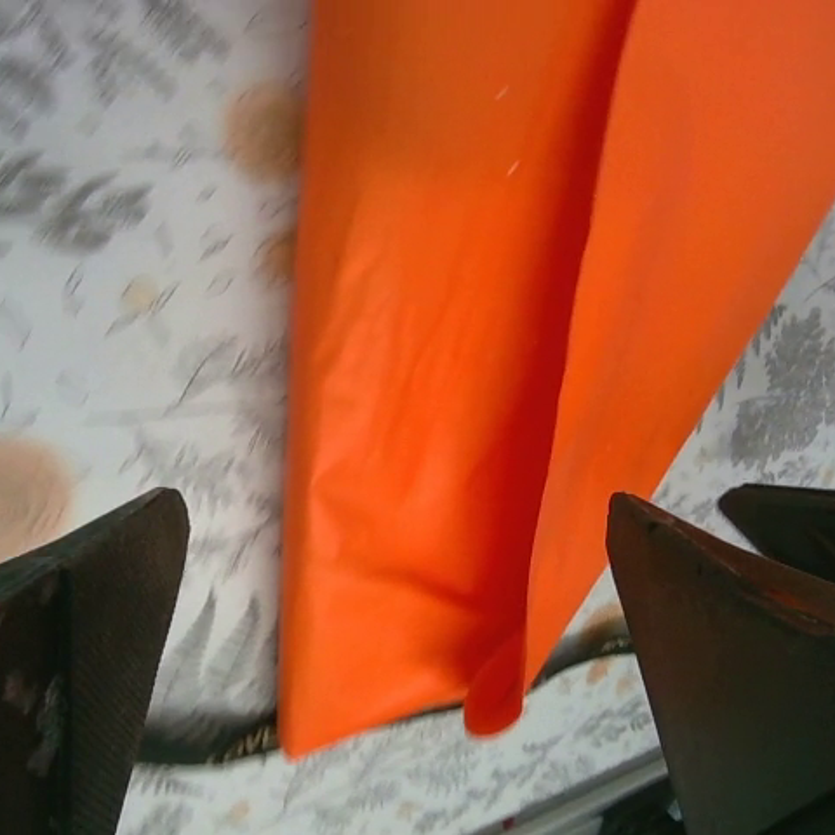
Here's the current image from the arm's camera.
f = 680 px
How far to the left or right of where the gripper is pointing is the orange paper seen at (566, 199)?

Estimate: 5.3 cm to the right.

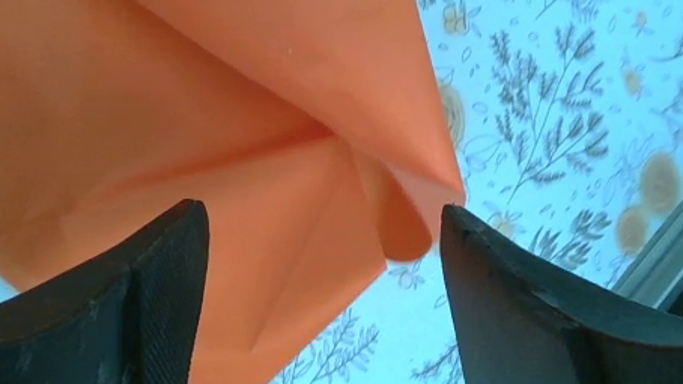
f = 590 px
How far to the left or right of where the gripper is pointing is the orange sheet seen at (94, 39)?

Estimate: 8.0 cm to the left.

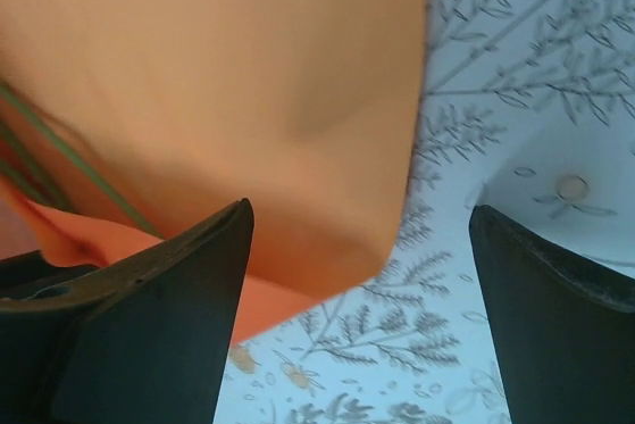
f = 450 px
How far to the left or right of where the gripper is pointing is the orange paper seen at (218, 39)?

Estimate: 5.4 cm to the left.

